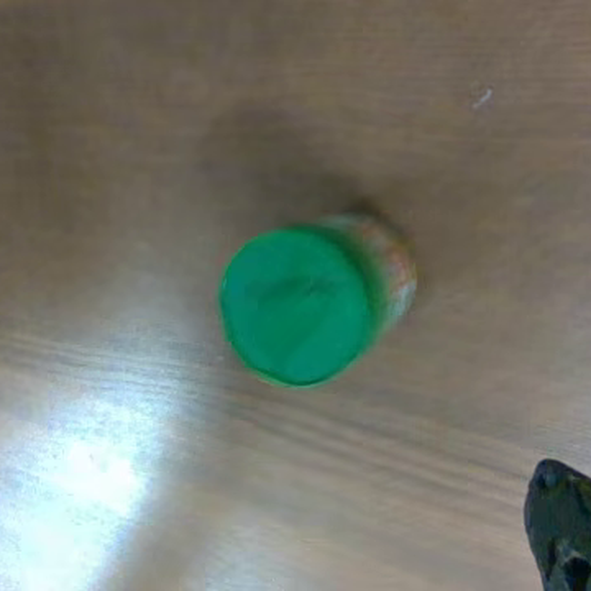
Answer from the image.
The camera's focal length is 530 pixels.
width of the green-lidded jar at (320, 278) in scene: 6.1 centimetres.
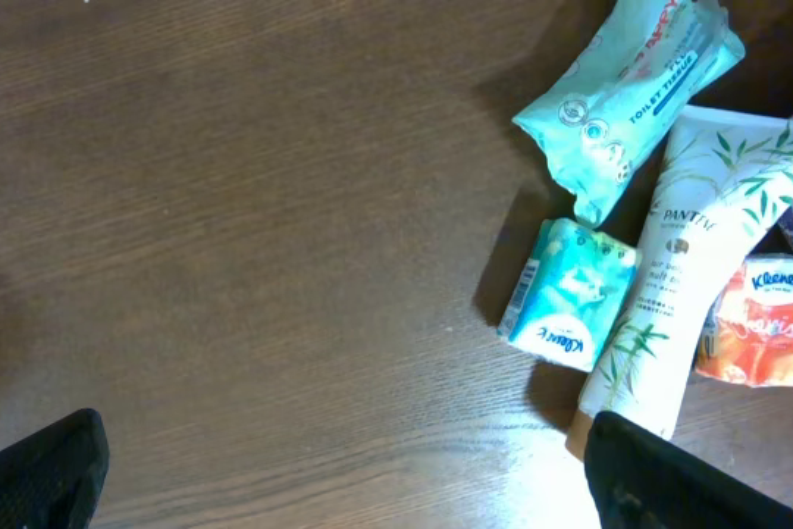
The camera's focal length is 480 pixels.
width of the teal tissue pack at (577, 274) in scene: 5.4 centimetres.
